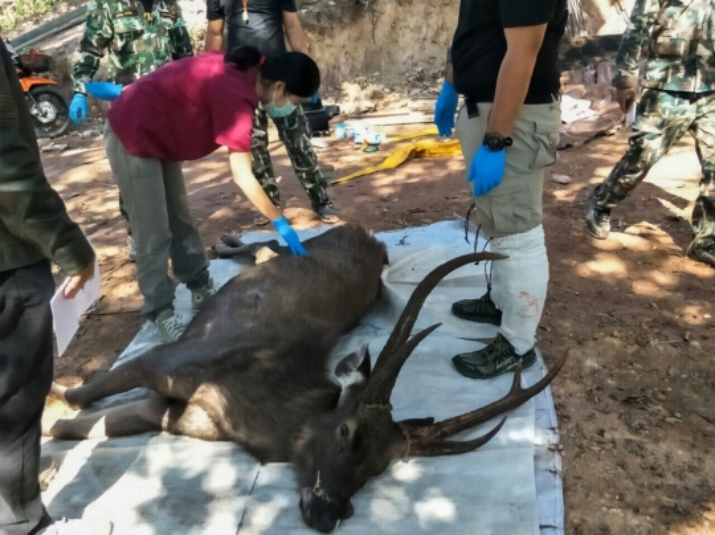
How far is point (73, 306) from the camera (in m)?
2.26
